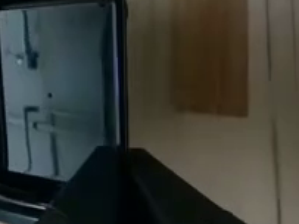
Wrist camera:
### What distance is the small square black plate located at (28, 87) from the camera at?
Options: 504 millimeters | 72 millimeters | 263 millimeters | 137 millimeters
137 millimeters

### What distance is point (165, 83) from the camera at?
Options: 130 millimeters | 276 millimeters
130 millimeters

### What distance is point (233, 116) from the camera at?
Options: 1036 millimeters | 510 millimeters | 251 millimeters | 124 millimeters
124 millimeters

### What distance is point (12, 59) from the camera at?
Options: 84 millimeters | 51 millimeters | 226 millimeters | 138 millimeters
138 millimeters

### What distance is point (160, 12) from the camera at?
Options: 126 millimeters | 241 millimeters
126 millimeters

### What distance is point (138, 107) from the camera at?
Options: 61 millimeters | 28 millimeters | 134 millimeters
134 millimeters

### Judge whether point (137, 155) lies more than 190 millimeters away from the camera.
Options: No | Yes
No

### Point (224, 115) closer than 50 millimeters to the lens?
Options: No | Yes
No

